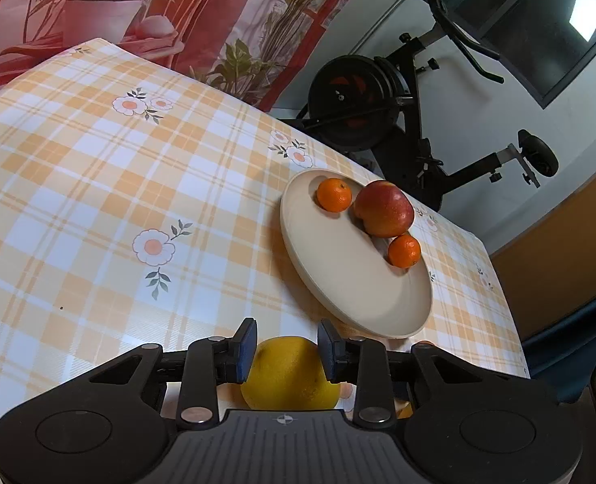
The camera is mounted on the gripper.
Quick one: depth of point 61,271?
That's 14.7 centimeters.
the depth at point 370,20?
Around 123.1 centimeters.
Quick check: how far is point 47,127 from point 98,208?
My estimate is 11.3 centimeters.
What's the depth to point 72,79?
Estimated at 23.4 centimeters.
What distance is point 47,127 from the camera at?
Roughly 18.8 centimeters from the viewpoint.
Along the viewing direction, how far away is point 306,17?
Depth: 67.7 centimeters.
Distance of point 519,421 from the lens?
4.5 centimeters.
